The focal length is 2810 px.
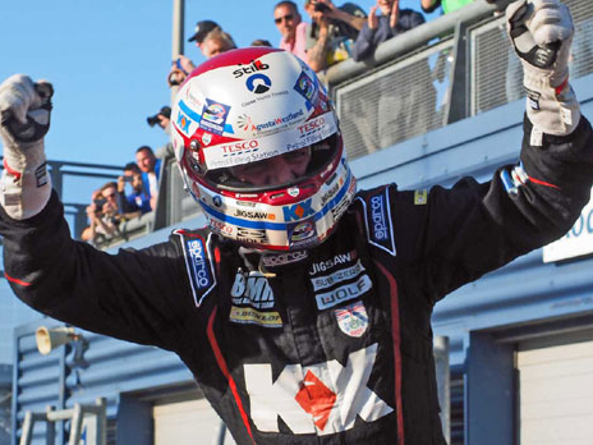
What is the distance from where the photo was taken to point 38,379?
29451 millimetres

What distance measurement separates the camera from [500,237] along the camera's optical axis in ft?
23.9

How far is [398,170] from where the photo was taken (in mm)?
18104

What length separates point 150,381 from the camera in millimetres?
24423

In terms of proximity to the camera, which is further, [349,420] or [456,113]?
[456,113]

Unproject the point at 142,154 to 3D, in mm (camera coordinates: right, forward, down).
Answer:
(-1451, 26447, -644)

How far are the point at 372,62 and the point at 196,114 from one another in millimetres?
10846

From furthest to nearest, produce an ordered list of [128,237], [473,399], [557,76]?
[128,237], [473,399], [557,76]

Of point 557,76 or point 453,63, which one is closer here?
point 557,76

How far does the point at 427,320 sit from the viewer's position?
760 cm

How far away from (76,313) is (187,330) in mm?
380

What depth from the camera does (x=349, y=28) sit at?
65.0 ft

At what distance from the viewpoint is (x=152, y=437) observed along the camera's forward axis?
2608cm

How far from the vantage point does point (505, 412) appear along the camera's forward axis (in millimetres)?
16683

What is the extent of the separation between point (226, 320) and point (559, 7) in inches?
59.3

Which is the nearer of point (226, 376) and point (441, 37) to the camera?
point (226, 376)

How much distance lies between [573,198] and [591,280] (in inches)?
310

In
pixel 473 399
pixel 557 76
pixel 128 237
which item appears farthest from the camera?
pixel 128 237

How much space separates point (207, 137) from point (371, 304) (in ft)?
2.10

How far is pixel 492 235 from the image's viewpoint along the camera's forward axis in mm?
7305

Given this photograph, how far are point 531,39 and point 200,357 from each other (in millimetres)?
1566

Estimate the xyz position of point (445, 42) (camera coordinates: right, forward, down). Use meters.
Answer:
(0.92, 17.27, -1.11)

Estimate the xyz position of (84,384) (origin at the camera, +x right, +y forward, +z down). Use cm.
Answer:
(-207, 2752, 158)
